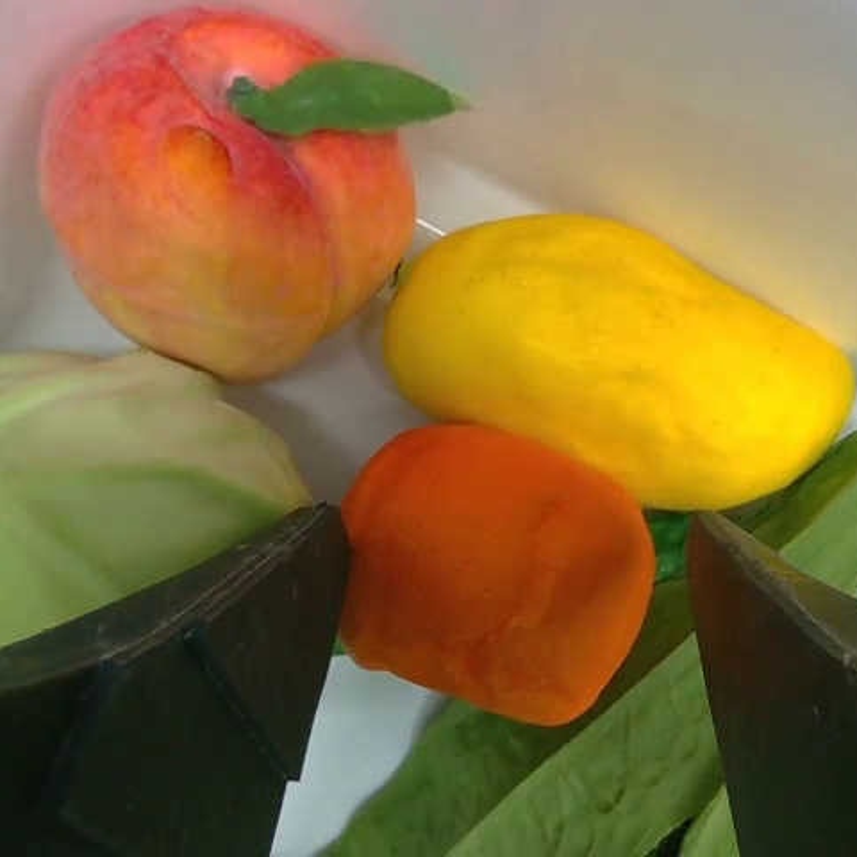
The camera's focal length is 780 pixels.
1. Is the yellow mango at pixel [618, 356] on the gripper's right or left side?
Confirmed: right.
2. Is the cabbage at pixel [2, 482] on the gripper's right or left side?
Confirmed: left.
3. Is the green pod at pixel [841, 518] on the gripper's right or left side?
Confirmed: right.
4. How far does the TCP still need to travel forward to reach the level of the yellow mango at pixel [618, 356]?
1.6 in.
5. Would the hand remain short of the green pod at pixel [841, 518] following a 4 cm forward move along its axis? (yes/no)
no
